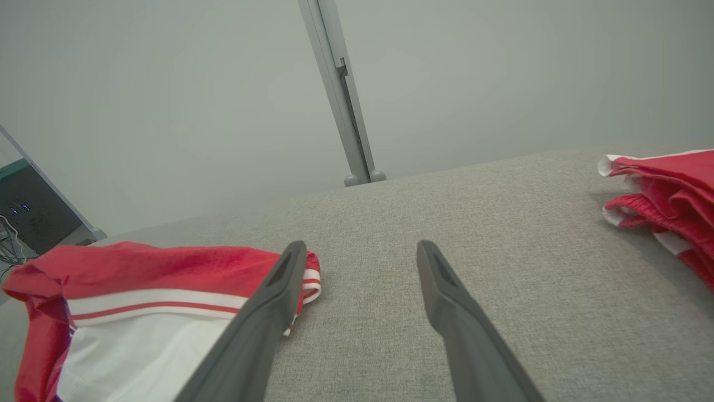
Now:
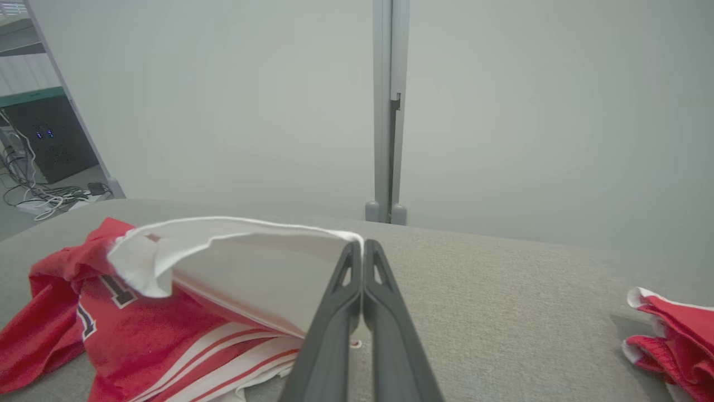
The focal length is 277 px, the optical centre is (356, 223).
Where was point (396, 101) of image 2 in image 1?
[342, 68]
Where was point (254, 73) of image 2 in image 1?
[197, 81]
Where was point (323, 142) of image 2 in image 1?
[285, 129]
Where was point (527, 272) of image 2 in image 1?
[502, 181]
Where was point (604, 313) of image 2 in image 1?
[582, 194]
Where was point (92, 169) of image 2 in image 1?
[79, 229]
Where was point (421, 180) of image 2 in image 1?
[390, 140]
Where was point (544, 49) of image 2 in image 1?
out of view
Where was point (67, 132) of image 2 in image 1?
[42, 200]
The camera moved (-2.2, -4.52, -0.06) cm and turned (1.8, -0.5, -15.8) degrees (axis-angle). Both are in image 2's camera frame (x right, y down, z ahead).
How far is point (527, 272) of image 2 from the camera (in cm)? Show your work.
In image 1: (502, 181)
Lens distortion: small
With the camera's turn undone = (502, 181) rotated by (-1.8, 0.5, 15.8) degrees = (510, 231)
Shift in y = 231 - 272 = -41 px
Pixels from centre = 231 - 223 = 8 px
Depth = (focal length × move down - pixels from centre × move ahead) / shift = (277 × (-4.52) - 8 × (-0.06)) / (-41) = (-1252.04 - (-0.48)) / (-41) = -1251.56 / (-41) = 30.5 cm
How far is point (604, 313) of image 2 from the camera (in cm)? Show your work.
In image 1: (582, 194)
Lens distortion: too large to triangulate
Estimated depth ≈ 25.2 cm
